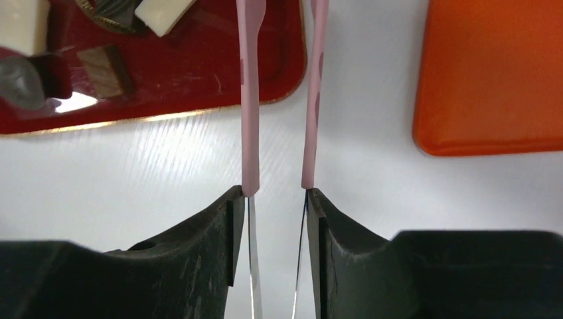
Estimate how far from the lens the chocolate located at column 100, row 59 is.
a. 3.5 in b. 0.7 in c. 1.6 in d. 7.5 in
d.
